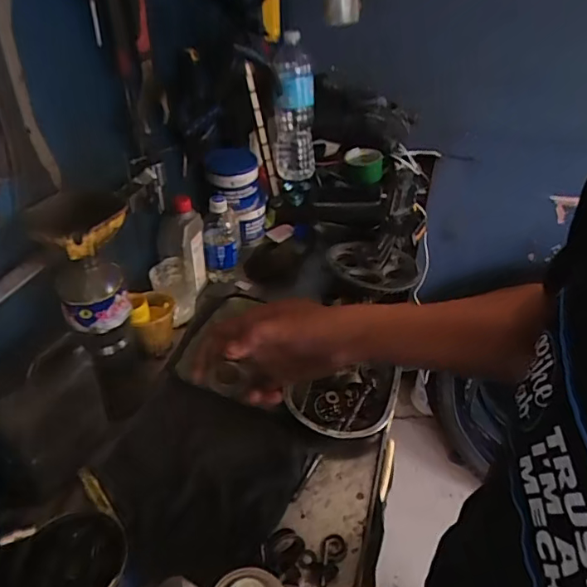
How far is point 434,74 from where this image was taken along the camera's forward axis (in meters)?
1.234

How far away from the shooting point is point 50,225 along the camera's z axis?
0.544 meters

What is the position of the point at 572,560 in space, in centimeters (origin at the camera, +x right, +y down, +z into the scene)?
(13.3, 12.8, 24.2)

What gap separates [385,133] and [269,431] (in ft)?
2.847

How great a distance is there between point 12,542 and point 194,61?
731 mm

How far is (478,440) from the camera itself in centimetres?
156.3

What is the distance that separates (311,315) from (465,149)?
1052mm

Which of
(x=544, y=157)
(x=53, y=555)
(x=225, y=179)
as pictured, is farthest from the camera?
(x=544, y=157)

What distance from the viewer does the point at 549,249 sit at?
146.7 centimetres

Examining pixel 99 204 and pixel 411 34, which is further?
pixel 411 34

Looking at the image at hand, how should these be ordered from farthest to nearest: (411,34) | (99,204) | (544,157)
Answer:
(544,157)
(411,34)
(99,204)

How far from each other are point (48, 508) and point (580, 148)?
1499 millimetres

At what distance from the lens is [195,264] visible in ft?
2.915

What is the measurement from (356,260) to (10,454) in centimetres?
62.5

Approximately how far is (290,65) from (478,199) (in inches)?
25.79

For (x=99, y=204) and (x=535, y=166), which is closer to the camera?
(x=99, y=204)

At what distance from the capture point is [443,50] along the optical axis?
118.7cm

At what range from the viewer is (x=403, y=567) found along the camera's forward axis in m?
1.306

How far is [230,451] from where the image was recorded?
0.684 m

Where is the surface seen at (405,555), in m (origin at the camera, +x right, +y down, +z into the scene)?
(0.288, 0.674, 1.300)

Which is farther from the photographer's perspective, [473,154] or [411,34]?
[473,154]

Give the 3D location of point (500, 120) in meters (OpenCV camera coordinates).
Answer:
(0.533, -0.446, 1.306)

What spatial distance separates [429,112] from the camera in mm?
1301
